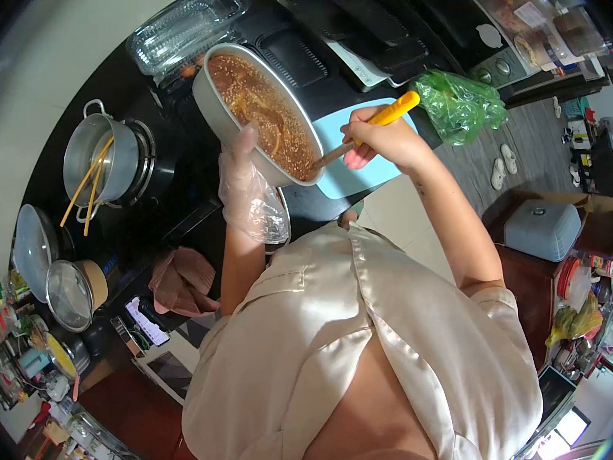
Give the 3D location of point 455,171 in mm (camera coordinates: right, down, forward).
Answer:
(1042, -418, 1387)

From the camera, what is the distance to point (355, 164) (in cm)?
30.2

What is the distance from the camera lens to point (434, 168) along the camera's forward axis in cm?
23.8

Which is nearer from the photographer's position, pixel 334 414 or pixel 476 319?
pixel 334 414

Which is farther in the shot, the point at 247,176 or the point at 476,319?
the point at 247,176

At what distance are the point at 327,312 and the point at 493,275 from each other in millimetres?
246

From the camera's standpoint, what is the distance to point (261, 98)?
9.98 inches

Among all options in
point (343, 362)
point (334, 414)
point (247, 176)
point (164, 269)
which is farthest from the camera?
point (164, 269)

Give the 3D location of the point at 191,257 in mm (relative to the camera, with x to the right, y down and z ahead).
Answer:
(-277, 64, 520)

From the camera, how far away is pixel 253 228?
0.306m

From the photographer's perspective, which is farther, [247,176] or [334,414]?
[247,176]

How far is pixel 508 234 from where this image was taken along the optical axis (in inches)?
40.64

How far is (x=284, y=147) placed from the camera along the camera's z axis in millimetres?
282

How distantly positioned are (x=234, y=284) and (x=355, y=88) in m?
0.491

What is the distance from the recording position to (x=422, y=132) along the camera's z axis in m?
0.517

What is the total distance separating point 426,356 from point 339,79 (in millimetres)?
571

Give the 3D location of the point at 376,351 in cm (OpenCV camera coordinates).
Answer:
(6.3, 11.0, 18.6)

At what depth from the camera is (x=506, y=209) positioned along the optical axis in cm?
134.2

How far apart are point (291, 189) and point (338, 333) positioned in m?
0.380

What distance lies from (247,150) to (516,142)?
223.1 centimetres

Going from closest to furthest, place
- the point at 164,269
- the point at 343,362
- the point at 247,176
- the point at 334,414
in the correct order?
the point at 334,414, the point at 343,362, the point at 247,176, the point at 164,269

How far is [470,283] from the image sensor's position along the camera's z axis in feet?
0.931

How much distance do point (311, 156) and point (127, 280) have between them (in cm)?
57.7
